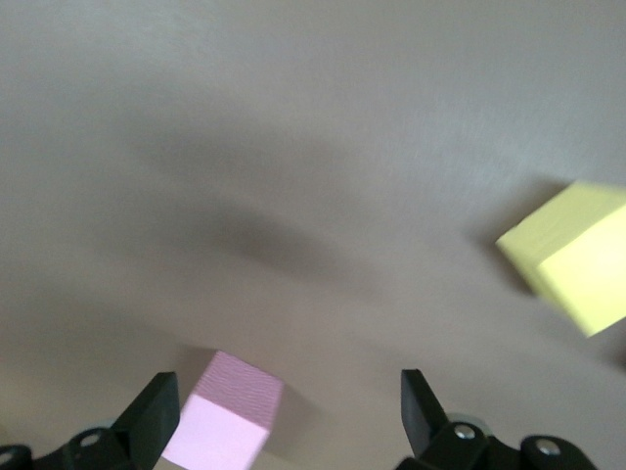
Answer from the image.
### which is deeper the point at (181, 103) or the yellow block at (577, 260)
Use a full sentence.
Between the point at (181, 103) and the yellow block at (577, 260), the more distant from the lens is the point at (181, 103).

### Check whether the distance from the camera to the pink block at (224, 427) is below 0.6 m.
yes

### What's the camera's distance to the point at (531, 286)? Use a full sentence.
From where the picture was taken, the point at (531, 286) is about 27.9 cm away.

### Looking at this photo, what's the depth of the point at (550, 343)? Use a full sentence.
The distance between the lens and the point at (550, 343) is 28.7 cm.

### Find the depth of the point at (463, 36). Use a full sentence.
Relative to the camera, the point at (463, 36) sits at a depth of 24.5 cm.

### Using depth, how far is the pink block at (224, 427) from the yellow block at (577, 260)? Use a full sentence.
A straight line from the pink block at (224, 427) to the yellow block at (577, 260) would be 24.8 cm long.

